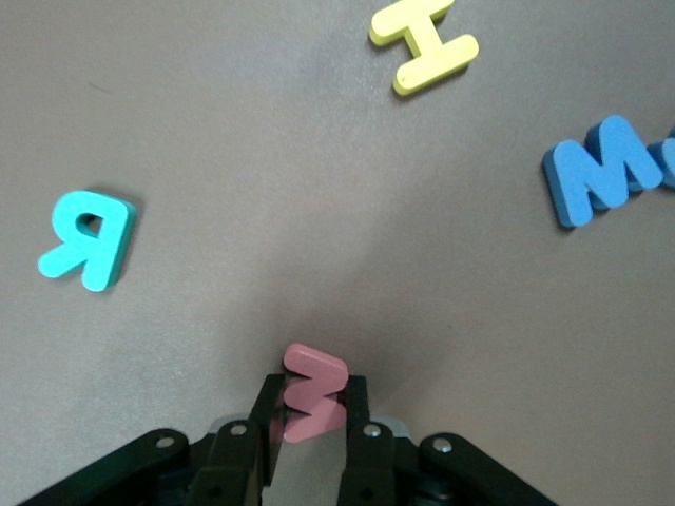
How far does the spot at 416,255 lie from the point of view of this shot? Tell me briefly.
Estimated at 16cm.
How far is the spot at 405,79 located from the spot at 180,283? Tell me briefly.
Approximately 11cm.
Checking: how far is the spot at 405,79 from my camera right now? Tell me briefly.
The camera is 15cm from the spot at 405,79.
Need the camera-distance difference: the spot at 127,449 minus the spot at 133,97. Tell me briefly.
Roughly -4cm.
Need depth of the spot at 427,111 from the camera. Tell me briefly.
Close to 15cm.
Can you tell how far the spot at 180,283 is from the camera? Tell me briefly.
That's 16cm.
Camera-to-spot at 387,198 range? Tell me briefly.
The spot at 387,198 sits about 16cm away.
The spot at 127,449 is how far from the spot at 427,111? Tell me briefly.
Just about 15cm.
